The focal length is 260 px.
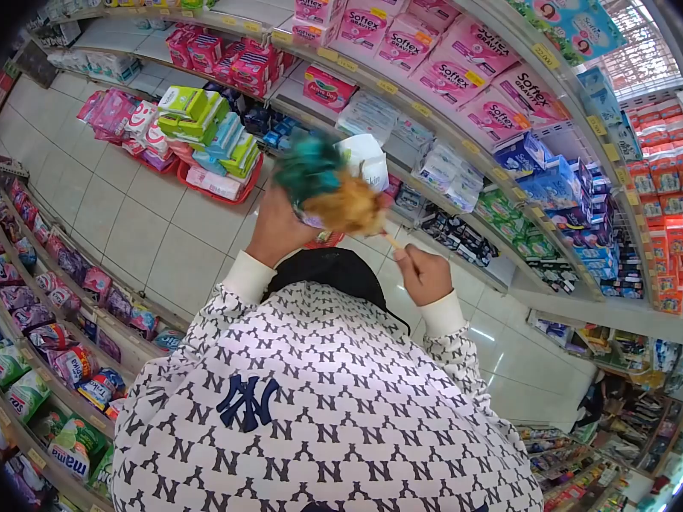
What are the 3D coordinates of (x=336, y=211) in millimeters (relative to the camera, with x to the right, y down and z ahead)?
(-6, -52, 301)

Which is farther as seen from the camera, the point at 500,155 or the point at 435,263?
the point at 500,155

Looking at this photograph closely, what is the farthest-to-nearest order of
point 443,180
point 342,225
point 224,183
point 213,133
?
point 224,183, point 443,180, point 213,133, point 342,225

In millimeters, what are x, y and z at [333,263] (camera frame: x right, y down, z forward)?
(-16, 13, 493)

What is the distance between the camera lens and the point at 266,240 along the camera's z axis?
0.344 meters

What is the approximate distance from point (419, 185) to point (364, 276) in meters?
0.568

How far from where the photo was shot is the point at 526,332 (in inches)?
63.73

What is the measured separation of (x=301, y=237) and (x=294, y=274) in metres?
0.157

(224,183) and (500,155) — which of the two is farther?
(224,183)

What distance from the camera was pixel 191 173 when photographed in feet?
3.130

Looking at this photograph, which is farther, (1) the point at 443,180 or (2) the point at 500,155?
(1) the point at 443,180

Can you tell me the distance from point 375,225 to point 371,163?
86 millimetres

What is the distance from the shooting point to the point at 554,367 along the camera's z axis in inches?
65.38

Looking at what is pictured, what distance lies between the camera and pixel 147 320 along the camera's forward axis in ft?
3.012

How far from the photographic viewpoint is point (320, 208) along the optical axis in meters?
0.304

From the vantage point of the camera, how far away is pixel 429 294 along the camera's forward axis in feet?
1.210

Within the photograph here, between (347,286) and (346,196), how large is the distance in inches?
9.37

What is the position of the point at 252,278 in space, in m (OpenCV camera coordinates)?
(-0.121, 0.031, 0.343)

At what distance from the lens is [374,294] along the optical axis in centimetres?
50.5

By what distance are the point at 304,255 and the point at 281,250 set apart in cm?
14.6

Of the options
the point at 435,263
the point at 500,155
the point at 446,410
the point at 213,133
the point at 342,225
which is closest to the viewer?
the point at 446,410

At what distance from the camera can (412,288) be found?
37.2 centimetres

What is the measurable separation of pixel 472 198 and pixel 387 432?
0.901m
